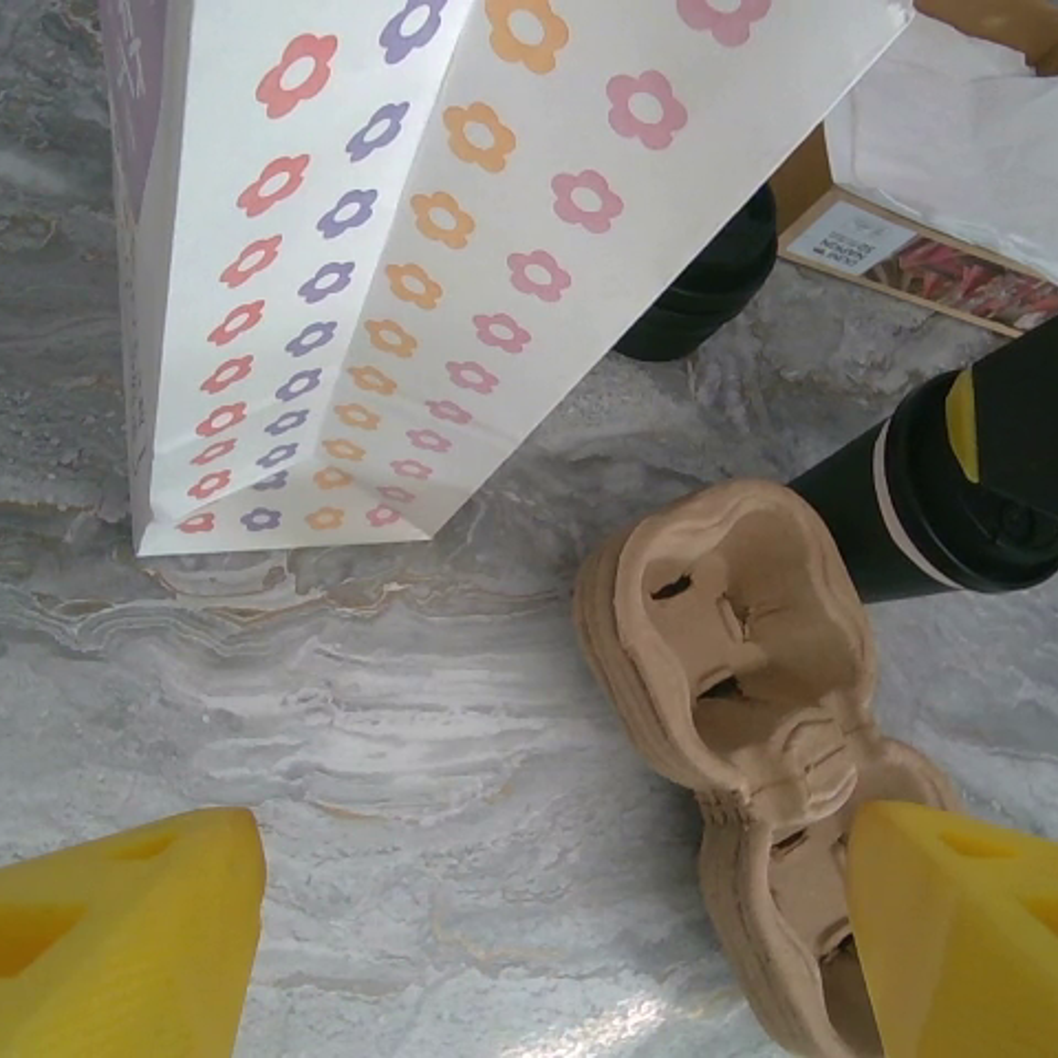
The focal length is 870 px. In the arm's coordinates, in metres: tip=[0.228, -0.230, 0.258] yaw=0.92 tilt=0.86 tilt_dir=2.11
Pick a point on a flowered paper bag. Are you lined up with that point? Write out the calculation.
Flowered paper bag: at (444, 245)
Where the gripper would land, going straight down: (280, 838)
Gap right in the picture: about 0.002 m
Gap up in the picture: about 0.122 m
Picture right, in the arm's axes = (cos(yaw), sin(yaw)) = (cos(0.92), sin(0.92)) = (0.606, 0.796)
Picture up, in the arm's axes = (-sin(yaw), cos(yaw)) = (-0.796, 0.606)
Move = gap right * picture right + gap up * picture up = 0.002 * (0.606, 0.796) + 0.122 * (-0.796, 0.606) = (-0.096, 0.076) m
New position = tip + move = (0.228, -0.230) + (-0.096, 0.076) = (0.132, -0.154) m
Length of the move = sqrt((-0.096)^2 + 0.076^2) = 0.122 m
Lined up (within 0.02 m)? 0.122 >= 0.02, so no
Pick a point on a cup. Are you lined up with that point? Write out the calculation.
Cup: at (926, 519)
Where the gripper would land, going straight down: (280, 838)
Gap right in the picture: about 0.202 m
Gap up in the picture: about 0.109 m
Picture right, in the arm's axes = (cos(yaw), sin(yaw)) = (cos(0.92), sin(0.92)) = (0.606, 0.796)
Picture up, in the arm's axes = (-sin(yaw), cos(yaw)) = (-0.796, 0.606)
Move = gap right * picture right + gap up * picture up = 0.202 * (0.606, 0.796) + 0.109 * (-0.796, 0.606) = (0.036, 0.227) m
New position = tip + move = (0.228, -0.230) + (0.036, 0.227) = (0.264, -0.003) m
Length of the move = sqrt(0.036^2 + 0.227^2) = 0.230 m
Lined up (within 0.02 m)? 0.230 >= 0.02, so no
